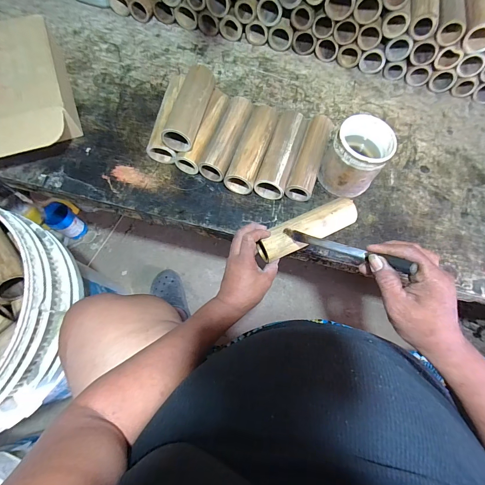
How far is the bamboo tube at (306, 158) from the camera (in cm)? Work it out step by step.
Edges: (323, 115), (295, 201)
Physical size ≈ 17.8 cm
Apparent size = √((323 − 295)² + (201 − 115)²) = 90 px
Focal length ≈ 280 px
Depth = focal length × physical size ÷ apparent size = 280 × 17.8 ÷ 90 = 55.4 cm
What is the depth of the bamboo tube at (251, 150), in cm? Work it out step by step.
Edges: (267, 105), (235, 192)
Physical size ≈ 18.1 cm
Apparent size = √((267 − 235)² + (192 − 105)²) = 93 px
Depth = focal length × physical size ÷ apparent size = 280 × 18.1 ÷ 93 = 54.5 cm
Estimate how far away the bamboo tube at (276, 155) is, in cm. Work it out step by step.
Edges: (294, 111), (266, 198)
Physical size ≈ 17.9 cm
Apparent size = √((294 − 266)² + (198 − 111)²) = 91 px
Depth = focal length × physical size ÷ apparent size = 280 × 17.9 ÷ 91 = 55.1 cm
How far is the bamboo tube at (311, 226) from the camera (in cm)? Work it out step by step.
Edges: (258, 252), (355, 205)
Physical size ≈ 18.6 cm
Apparent size = √((355 − 258)² + (252 − 205)²) = 108 px
Depth = focal length × physical size ÷ apparent size = 280 × 18.6 ÷ 108 = 48.2 cm
